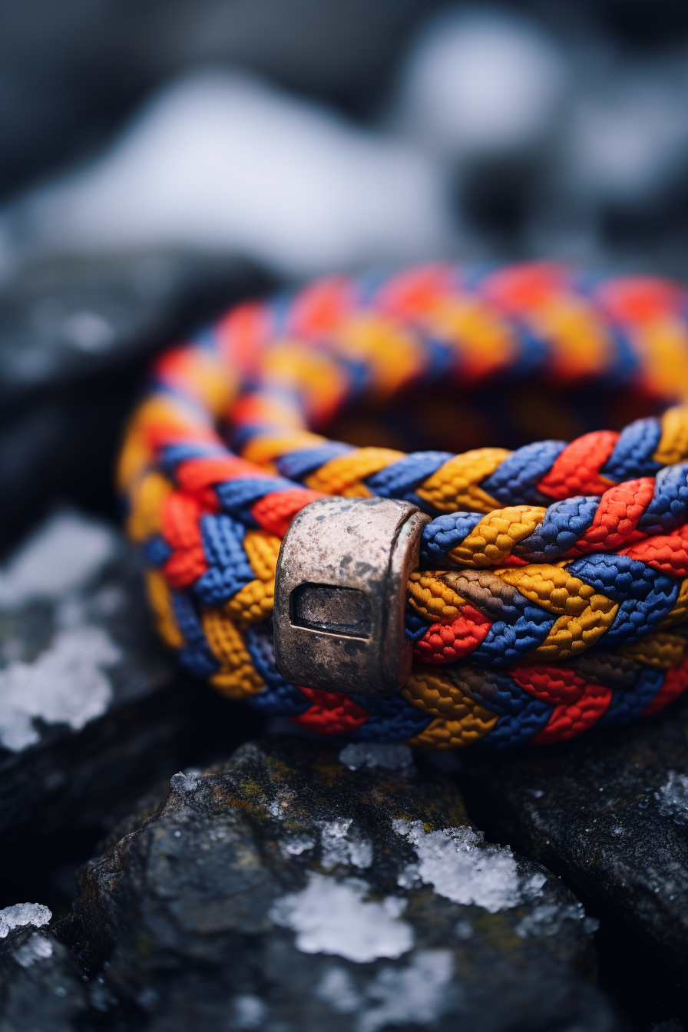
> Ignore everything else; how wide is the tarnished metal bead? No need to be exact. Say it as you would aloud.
one centimetre
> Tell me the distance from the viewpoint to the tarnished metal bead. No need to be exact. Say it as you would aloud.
eight centimetres
